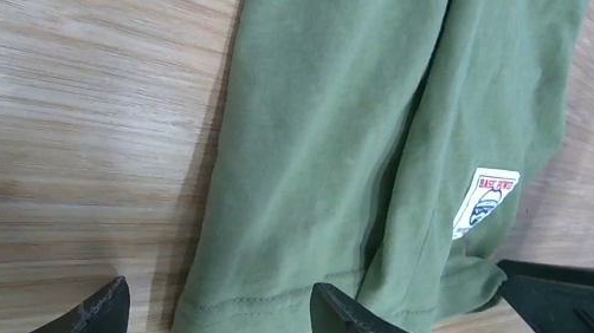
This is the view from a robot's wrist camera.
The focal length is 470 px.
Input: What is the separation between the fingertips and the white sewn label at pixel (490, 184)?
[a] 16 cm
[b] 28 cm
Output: a
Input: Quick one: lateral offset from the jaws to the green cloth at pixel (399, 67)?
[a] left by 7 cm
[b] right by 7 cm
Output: b
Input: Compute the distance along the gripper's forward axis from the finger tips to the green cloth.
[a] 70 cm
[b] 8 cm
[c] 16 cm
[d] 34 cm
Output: b
